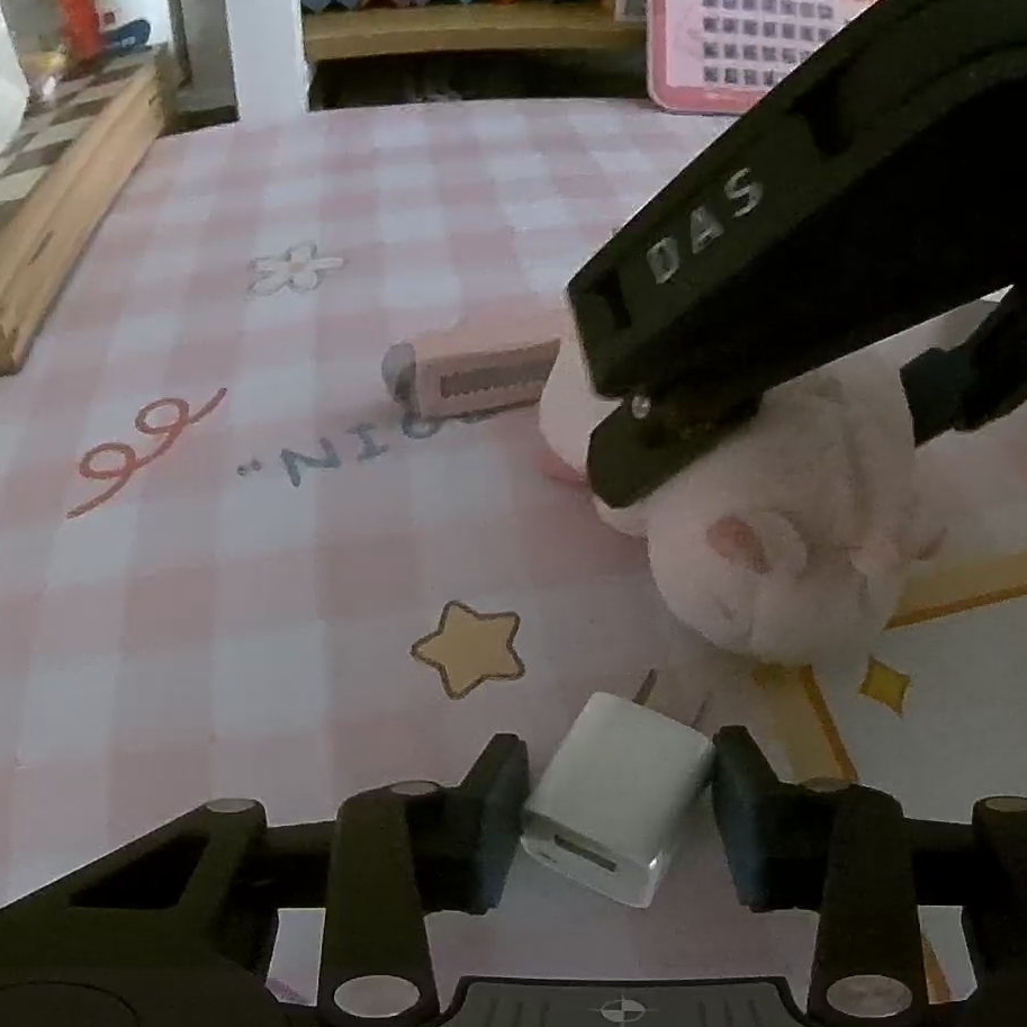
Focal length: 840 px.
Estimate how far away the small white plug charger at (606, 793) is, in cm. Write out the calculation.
Actual span ≈ 2.4 cm
Opposite edges: (548, 766), (678, 827)
Span in pixels = √((678 - 548)² + (827 - 766)²) = 144 px
Distance from the camera = focal length × actual span / span in pixels = 840 × 2.4 / 144 = 14.0 cm
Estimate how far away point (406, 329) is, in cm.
27.0
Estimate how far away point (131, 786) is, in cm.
15.5
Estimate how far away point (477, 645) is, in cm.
19.0
